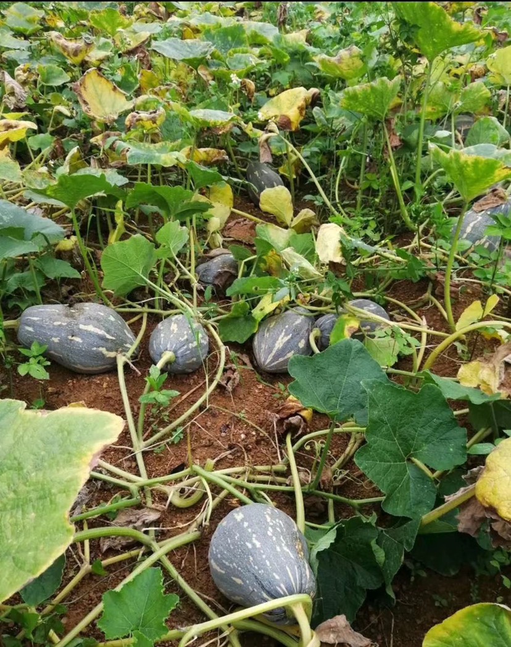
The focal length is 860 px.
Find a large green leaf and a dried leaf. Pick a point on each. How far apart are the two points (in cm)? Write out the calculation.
Large green leaf: at (408, 444), depth ≈ 157.1 cm
Dried leaf: at (129, 522), depth ≈ 167.5 cm
Offset across the image ≈ 55.3 cm
Depth offset = 167.5 - 157.1 = 10.4 cm
Distance = √(offset across the image² + depth offset²) = √(55.3² + 10.4²) = 56.3 cm
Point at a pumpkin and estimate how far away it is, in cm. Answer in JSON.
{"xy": [260, 557], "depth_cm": 150.6}
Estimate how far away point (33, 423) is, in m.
1.217
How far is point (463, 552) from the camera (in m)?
1.598
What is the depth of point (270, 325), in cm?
209.3
